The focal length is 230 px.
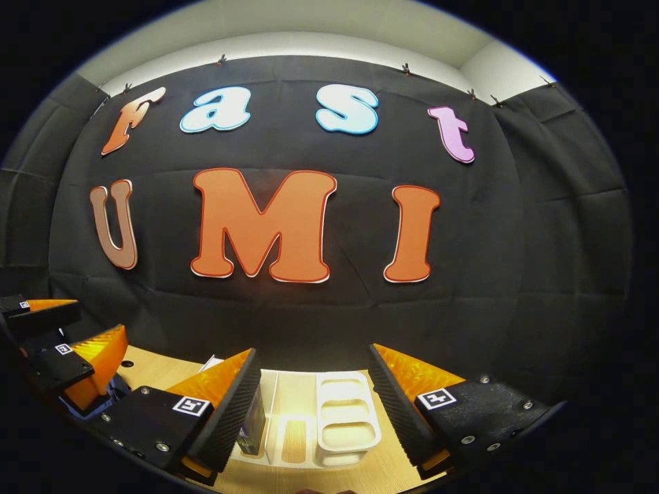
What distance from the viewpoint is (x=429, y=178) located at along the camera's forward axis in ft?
1.958

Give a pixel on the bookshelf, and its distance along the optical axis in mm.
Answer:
(345, 418), 269 mm

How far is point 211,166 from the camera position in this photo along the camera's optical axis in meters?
0.478

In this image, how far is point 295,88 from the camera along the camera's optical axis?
0.537 metres

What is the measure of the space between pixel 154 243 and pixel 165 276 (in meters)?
0.109

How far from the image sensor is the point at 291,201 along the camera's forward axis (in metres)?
0.505

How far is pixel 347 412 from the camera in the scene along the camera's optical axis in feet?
0.937

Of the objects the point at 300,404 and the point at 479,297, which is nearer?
the point at 300,404

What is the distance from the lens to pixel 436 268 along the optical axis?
0.618 meters

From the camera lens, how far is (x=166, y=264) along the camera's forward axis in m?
0.478

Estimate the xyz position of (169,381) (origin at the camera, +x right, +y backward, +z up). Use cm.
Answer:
(-47.7, -42.3, -47.2)

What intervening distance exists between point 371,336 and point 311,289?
10.47 inches

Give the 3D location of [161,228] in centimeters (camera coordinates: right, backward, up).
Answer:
(-44.1, -46.1, 5.9)

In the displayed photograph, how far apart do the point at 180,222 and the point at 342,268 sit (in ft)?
1.456

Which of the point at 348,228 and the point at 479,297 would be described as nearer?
the point at 348,228

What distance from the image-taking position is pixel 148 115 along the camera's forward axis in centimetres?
42.7

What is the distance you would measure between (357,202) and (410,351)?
22.92 inches

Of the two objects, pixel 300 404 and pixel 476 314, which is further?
pixel 476 314
